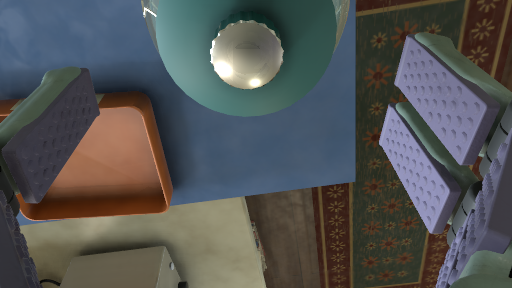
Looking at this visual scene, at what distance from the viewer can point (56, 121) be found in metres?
0.106

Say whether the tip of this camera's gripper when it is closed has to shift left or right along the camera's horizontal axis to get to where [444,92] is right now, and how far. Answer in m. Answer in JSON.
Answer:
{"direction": "right", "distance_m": 0.055}

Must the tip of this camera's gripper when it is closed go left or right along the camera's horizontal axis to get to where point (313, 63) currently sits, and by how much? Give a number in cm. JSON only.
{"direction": "right", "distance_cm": 3.3}

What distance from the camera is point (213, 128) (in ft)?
1.564

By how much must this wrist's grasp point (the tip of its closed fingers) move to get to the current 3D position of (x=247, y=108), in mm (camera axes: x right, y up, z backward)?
(-1, 4, -72)

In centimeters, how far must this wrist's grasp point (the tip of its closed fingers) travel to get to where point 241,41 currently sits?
3.9

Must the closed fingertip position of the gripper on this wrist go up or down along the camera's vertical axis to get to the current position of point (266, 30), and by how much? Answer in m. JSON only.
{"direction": "up", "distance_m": 0.033}

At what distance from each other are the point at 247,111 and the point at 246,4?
0.192 ft

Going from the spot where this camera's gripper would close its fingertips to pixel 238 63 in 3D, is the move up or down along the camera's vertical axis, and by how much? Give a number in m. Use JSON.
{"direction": "up", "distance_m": 0.020}

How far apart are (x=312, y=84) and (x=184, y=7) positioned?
0.245 ft

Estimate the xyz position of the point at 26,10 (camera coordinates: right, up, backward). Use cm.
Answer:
(-23.8, 13.9, -38.6)

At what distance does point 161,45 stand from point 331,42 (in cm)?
8.3

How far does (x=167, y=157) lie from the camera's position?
1.648 feet

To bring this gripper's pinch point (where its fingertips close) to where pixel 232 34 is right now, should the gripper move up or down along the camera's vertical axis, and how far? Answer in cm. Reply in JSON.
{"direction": "up", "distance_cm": 3.1}

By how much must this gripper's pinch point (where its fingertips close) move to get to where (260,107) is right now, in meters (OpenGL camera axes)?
(0.006, 0.004, -0.072)

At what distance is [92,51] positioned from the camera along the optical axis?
1.356ft

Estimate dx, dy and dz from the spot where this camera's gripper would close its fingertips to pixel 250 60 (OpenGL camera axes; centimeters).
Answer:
(0.1, 2.1, -3.1)

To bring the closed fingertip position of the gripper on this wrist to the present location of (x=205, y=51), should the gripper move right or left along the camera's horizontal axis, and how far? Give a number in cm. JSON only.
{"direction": "left", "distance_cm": 2.0}

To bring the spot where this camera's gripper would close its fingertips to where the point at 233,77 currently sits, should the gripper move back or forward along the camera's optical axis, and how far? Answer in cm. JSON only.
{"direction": "forward", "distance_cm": 3.7}

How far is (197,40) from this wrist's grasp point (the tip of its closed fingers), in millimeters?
61
